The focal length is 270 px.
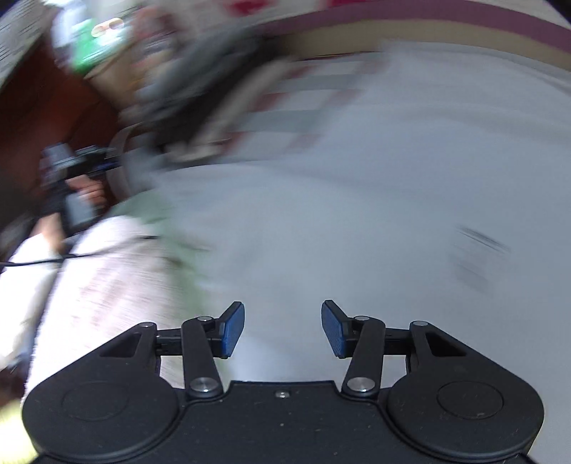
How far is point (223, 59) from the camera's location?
422 mm

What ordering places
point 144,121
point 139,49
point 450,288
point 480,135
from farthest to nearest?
1. point 139,49
2. point 144,121
3. point 480,135
4. point 450,288

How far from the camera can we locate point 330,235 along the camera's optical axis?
0.909 ft

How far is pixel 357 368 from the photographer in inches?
2.50

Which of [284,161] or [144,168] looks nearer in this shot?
[284,161]

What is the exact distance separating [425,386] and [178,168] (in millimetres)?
617

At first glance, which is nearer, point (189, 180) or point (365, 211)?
point (365, 211)

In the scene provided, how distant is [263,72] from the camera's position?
1.644 feet

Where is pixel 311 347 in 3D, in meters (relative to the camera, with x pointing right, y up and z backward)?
(0.023, -0.087, -0.216)

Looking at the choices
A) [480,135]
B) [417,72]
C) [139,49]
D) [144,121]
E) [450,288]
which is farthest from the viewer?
[139,49]

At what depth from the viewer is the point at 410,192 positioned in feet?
0.853

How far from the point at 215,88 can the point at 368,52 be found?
0.346m

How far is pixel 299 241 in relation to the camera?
11.37 inches

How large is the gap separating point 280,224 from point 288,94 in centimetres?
36.4

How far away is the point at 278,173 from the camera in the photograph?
1.228 feet

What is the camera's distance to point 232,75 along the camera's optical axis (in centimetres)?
45.3

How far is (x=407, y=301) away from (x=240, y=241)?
207 millimetres

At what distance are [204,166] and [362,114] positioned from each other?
0.302 meters

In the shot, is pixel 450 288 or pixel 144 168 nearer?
pixel 450 288

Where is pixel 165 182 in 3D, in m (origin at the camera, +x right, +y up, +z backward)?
(-0.257, 0.138, -0.518)

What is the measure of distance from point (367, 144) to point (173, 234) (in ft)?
1.036

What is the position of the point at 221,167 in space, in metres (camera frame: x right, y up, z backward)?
(-0.111, 0.139, -0.444)

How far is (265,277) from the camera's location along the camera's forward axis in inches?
11.07
